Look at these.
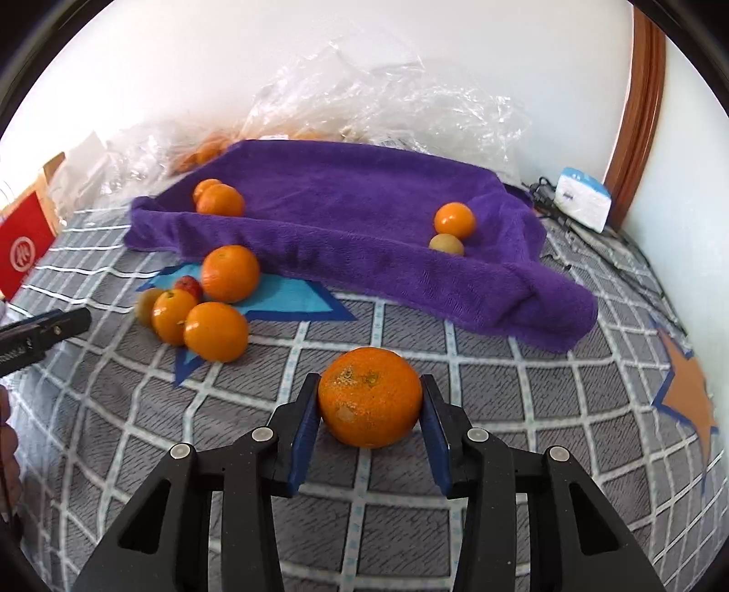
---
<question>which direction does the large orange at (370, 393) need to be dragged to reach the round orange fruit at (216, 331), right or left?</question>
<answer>Left.</answer>
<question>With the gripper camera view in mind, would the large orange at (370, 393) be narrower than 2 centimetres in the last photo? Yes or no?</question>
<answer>No.</answer>
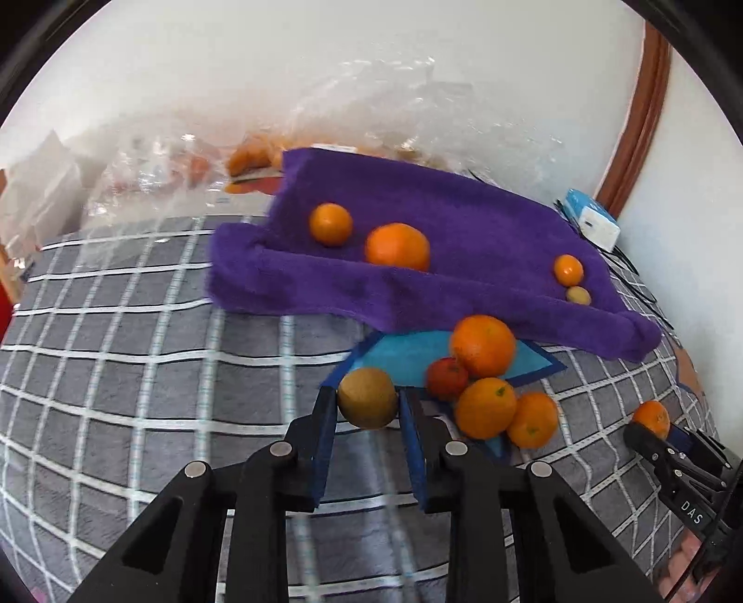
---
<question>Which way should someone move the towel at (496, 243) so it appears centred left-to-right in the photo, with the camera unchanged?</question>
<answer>Left.</answer>
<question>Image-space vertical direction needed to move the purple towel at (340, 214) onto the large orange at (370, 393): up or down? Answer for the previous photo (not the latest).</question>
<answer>Down.</answer>
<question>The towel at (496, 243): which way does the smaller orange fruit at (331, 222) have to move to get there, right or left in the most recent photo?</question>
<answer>Right.</answer>
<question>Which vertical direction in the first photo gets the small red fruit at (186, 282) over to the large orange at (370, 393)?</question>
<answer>Down.</answer>
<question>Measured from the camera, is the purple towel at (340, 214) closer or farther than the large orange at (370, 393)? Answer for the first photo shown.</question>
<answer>Farther.</answer>
